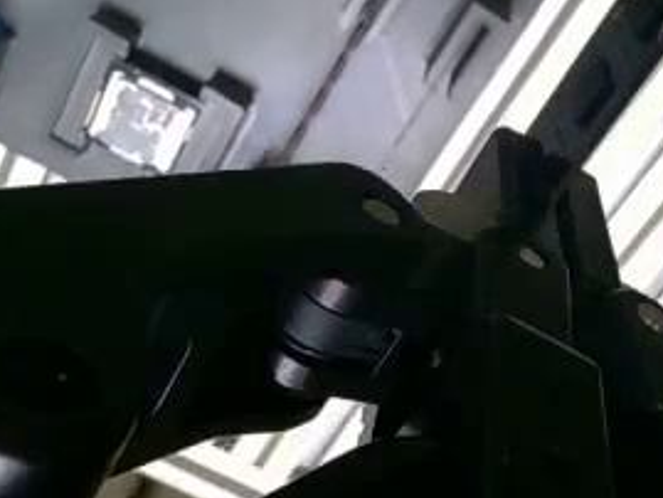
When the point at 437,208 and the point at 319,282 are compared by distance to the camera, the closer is the point at 319,282.
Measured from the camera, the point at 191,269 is ninety-one millimetres away.
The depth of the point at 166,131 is three hundred eighty-one millimetres.
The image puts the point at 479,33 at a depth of three hundred thirty-six millimetres.
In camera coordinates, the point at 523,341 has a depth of ninety-three millimetres.
